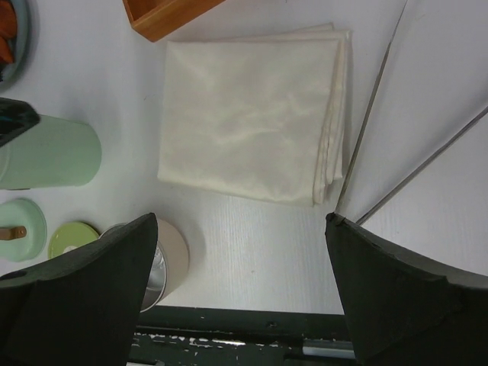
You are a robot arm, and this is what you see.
(1) Would the cream cloth at (253, 129) turn out too wide for fingers spreading to 10 centimetres? (Y/N)
Solution: Y
(2) Express, in the camera's frame, the shift needed to bring the lime-green round lid at (72, 235) to the location of the cream cloth at (253, 129): left/right, up/down, forward/back. Measure in centimetres. Positive means right and down and forward.
Solution: (28.4, -14.9, -10.3)
(3) Quick one: in the image, is the cream cloth at (253, 129) right of the brown handle or left of it?
Solution: right
(4) In the image, does the brown handle appear up or down from the cream cloth at (253, 129)?
Solution: down
